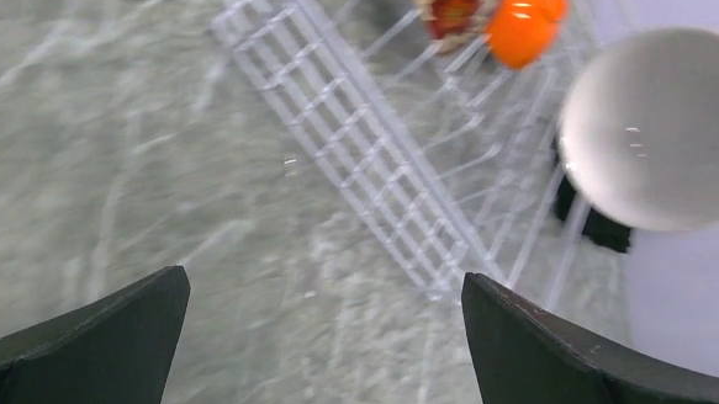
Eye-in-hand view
**Were the white bowl seen at <649, 116> exchanged with an item placed at the very middle of the picture, in which direction, right or left, would the item be carried?**
right

**If only the left half of the picture were kept, would the white bowl seen at <649, 116> be cropped out?**
yes

**Is the orange bowl seen at <532, 11> closest to the left or right edge of the photo?**
right

**Which side of the orange bowl seen at <532, 11> would you tap to send it toward the middle of the picture, left or right?**
right

